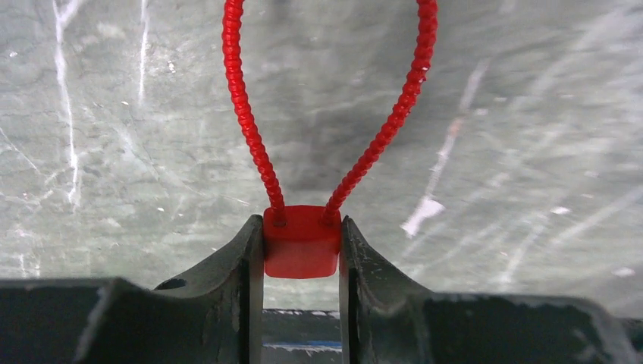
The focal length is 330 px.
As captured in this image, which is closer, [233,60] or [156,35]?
[233,60]

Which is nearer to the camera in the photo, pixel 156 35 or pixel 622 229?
pixel 156 35

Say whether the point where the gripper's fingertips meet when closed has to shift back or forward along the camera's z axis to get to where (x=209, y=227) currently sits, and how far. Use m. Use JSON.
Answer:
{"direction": "forward", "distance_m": 0.050}

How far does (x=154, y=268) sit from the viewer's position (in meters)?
0.23

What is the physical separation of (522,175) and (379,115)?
89 mm

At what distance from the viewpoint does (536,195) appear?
18.4 centimetres

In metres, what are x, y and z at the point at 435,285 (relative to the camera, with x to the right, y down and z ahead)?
(0.088, 0.078, 0.250)

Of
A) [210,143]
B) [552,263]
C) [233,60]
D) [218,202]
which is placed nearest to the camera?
[233,60]

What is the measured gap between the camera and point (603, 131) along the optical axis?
155 millimetres

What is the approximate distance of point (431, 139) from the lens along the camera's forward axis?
0.514 feet

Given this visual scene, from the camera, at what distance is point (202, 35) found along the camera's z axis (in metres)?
0.12

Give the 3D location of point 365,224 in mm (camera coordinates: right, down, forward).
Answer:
(27, 25, 199)

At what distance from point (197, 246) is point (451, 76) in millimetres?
177

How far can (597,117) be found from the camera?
0.15 meters

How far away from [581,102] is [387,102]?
87 millimetres

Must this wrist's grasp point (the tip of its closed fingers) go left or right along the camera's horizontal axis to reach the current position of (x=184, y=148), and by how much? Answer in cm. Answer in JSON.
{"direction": "left", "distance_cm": 6.0}

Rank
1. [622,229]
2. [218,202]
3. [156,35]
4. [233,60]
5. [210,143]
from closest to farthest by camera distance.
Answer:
[233,60] < [156,35] < [210,143] < [218,202] < [622,229]

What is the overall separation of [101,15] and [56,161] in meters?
0.09

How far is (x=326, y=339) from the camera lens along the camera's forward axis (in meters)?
0.32

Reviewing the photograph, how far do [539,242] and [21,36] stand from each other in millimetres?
288

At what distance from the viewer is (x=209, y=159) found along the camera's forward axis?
0.16 metres

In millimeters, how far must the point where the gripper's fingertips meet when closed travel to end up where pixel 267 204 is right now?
44

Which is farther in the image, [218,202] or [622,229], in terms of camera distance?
[622,229]

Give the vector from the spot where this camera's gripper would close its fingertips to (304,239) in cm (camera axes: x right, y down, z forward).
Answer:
(0.0, 0.4, -2.2)

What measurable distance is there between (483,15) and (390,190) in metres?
0.09

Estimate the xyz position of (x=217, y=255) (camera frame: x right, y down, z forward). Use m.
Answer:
(-0.030, 0.021, 0.097)

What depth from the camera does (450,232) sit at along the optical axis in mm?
205
